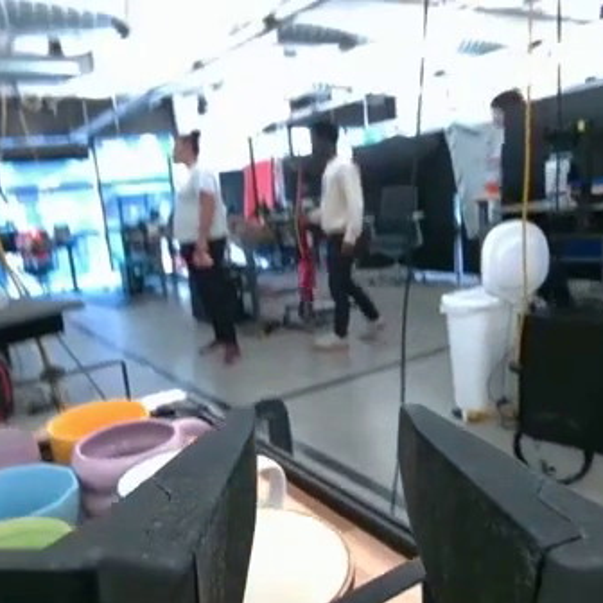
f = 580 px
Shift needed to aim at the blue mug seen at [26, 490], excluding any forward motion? It needs 19.6 cm to the left and 20.7 cm down.
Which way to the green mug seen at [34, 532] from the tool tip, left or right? Easy: left.
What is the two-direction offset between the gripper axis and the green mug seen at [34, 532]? In the gripper's own frame, pointing the fingers straight at the green mug seen at [34, 532] calls for a shift of 15.2 cm to the left and 17.4 cm down.
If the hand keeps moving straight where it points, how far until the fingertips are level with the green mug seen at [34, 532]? Close to 17.6 cm.
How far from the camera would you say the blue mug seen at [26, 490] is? I'd say 42.4 cm.
